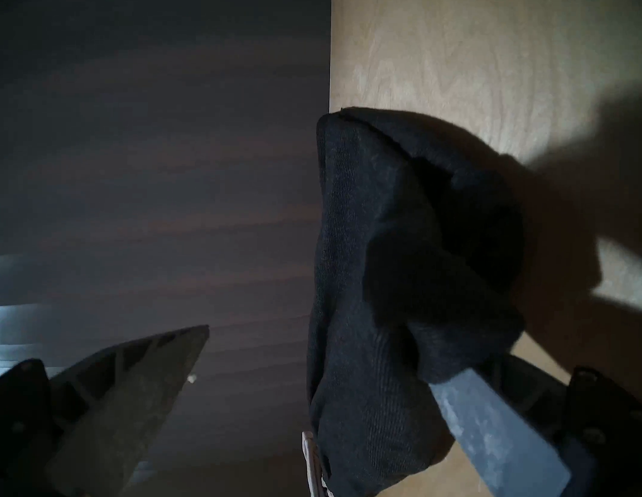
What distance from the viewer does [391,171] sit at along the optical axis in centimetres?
14.1

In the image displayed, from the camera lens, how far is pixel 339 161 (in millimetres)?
229

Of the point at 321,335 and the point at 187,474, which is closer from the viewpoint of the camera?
the point at 321,335

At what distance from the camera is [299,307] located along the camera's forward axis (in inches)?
48.43

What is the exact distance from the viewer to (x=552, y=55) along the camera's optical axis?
0.257 ft

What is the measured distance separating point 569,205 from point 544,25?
0.060 m

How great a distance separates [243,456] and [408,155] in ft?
8.585

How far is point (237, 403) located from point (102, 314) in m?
0.902

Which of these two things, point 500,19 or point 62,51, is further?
point 62,51

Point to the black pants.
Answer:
(393, 286)

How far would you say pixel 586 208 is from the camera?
8.0 cm

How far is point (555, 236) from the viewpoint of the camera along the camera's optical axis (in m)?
0.093

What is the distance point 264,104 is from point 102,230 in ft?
2.095

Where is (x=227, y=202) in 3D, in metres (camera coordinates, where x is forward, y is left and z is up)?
(0.887, 0.289, 0.143)

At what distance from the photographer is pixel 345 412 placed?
0.276 m

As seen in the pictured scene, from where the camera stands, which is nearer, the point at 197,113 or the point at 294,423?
the point at 197,113

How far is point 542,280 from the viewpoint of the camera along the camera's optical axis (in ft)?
0.327

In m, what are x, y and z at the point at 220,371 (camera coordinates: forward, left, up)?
(1.366, 0.488, -0.602)
